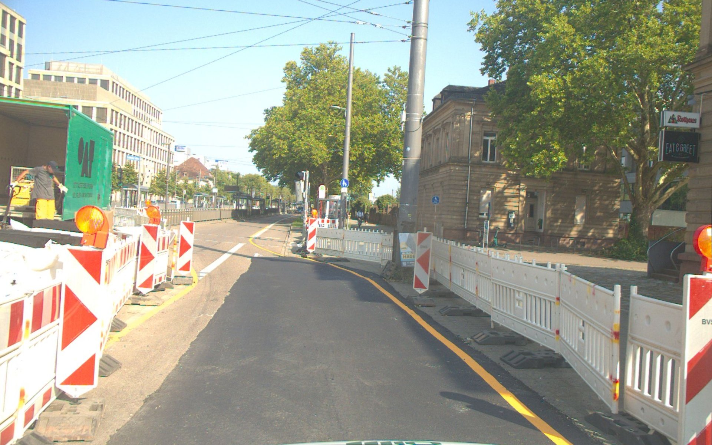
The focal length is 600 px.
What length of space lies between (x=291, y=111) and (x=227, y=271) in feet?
143

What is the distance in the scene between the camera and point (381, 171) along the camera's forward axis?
77991 millimetres

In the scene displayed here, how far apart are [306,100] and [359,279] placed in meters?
48.0

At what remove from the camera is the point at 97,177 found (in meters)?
17.3

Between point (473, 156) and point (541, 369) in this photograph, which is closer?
point (541, 369)

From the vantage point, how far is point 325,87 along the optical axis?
58.9 metres

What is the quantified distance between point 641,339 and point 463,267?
7223mm

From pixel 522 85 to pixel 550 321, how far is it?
3292 centimetres

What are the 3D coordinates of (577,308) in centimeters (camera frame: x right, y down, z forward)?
(226, 89, 627)

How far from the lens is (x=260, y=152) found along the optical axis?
59.8 meters

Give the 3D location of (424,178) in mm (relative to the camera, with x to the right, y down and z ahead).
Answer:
(5589, -3407, 53741)

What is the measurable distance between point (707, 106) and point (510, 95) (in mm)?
23952

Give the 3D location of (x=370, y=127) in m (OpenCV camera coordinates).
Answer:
(0.86, -8.61, 59.27)

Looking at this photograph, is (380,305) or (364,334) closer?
(364,334)

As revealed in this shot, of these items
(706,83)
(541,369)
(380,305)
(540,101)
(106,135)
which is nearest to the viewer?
(541,369)

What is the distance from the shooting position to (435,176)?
48.9 metres

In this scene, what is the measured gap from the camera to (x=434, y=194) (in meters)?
44.0

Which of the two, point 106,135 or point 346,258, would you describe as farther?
point 346,258

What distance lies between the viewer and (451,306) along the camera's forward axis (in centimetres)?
1036

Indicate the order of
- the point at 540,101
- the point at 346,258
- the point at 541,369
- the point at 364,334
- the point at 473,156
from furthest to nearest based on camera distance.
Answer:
1. the point at 473,156
2. the point at 540,101
3. the point at 346,258
4. the point at 364,334
5. the point at 541,369

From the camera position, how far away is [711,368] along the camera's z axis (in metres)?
3.66

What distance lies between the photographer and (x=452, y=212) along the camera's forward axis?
43691mm

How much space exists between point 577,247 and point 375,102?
1100 inches
